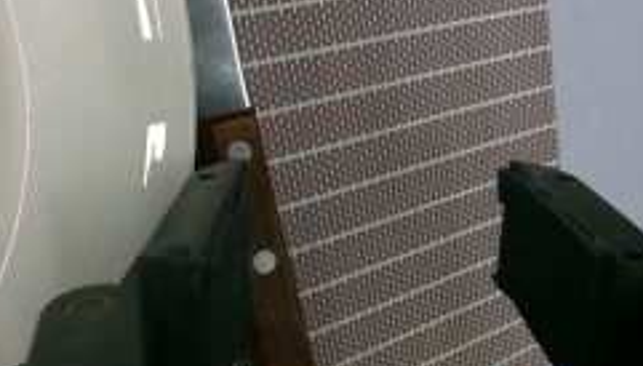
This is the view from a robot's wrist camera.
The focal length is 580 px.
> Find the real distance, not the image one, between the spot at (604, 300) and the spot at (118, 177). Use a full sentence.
Measured in 3D, the distance from the spot at (604, 300) to the spot at (118, 177) is 3.1 inches.
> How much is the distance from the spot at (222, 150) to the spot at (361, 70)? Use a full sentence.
The real-world distance between the spot at (222, 150) and the spot at (361, 70) is approximately 1.8 inches.
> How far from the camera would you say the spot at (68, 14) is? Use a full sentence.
The camera depth at the spot at (68, 14) is 3.8 inches.
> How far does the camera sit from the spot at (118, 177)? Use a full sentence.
Measured from the camera, the spot at (118, 177) is 4.0 inches away.
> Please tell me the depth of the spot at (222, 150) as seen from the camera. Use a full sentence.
The spot at (222, 150) is at a depth of 5.3 inches.
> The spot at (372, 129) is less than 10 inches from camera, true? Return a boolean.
True
